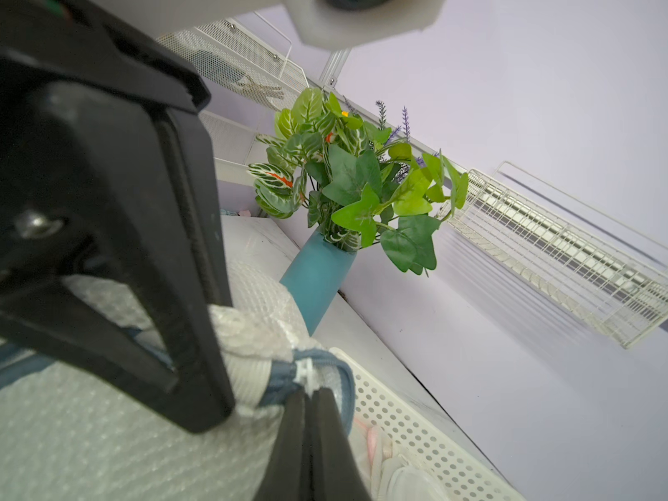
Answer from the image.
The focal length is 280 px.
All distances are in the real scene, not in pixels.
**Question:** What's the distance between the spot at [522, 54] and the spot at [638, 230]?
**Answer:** 13.2 inches

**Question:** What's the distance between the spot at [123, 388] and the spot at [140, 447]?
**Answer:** 0.8 inches

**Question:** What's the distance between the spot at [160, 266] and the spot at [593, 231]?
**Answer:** 24.4 inches

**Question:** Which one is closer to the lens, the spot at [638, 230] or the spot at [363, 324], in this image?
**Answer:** the spot at [638, 230]

